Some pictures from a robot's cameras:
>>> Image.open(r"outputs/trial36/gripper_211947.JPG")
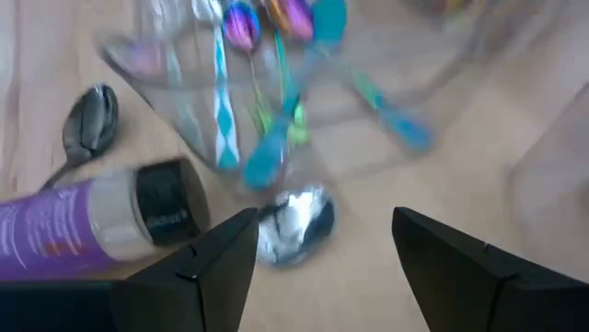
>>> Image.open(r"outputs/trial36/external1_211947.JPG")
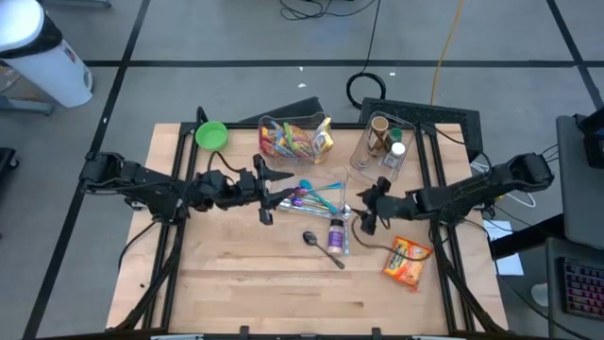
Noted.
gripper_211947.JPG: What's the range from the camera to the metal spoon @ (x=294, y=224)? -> ~0.172 m.
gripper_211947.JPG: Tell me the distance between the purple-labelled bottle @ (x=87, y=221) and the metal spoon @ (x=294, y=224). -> ~0.102 m.
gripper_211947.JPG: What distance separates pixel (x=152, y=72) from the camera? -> ~0.245 m.
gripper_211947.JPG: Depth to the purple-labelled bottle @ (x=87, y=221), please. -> ~0.134 m.
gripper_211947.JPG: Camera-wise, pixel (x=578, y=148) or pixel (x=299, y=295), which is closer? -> Pixel (x=299, y=295).
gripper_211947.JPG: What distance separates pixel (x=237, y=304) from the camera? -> ~0.082 m.
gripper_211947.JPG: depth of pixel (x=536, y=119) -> ~0.215 m.
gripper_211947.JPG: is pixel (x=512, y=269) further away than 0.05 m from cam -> Yep.
